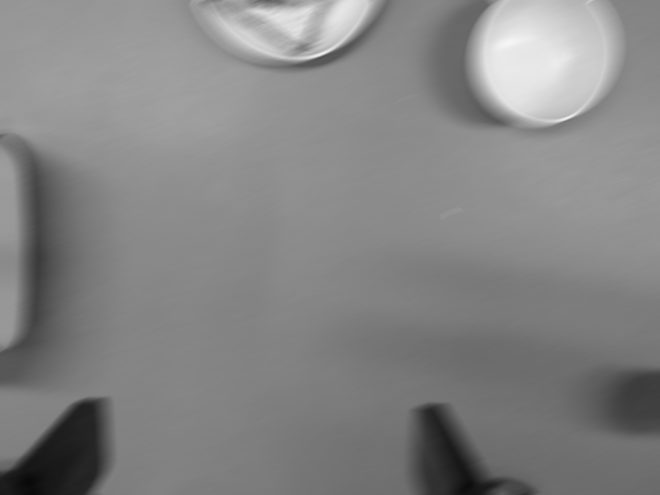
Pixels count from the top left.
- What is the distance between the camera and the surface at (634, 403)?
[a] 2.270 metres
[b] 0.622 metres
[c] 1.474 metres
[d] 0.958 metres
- b
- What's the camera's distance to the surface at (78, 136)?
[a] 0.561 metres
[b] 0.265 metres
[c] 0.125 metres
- a
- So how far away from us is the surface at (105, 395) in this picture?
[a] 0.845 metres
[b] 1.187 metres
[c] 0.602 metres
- c
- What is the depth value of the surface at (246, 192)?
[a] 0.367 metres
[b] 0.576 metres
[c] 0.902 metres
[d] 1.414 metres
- b
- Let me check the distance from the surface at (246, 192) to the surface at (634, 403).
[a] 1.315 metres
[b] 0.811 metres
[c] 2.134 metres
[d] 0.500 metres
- d
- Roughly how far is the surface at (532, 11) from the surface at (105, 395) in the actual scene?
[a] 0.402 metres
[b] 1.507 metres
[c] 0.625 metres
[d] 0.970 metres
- c
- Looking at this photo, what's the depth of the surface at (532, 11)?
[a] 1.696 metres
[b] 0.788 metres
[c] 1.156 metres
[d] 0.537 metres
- d
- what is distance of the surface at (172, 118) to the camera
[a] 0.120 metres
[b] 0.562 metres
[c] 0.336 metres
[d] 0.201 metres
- b
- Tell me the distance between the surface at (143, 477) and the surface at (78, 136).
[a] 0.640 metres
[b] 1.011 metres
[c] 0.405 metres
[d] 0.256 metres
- c
